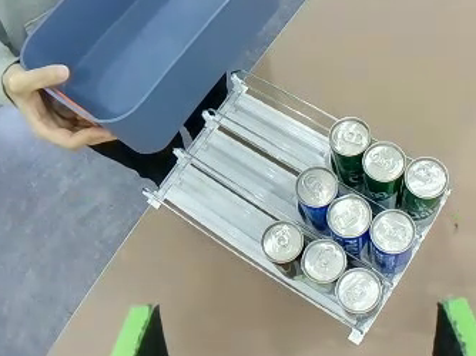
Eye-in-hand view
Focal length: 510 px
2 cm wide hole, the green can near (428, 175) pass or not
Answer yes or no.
No
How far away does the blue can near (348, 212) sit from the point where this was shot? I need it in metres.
Around 0.578 m
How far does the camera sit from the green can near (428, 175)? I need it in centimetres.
Around 58.3 cm
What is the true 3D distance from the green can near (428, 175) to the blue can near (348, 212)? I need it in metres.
Around 0.103 m
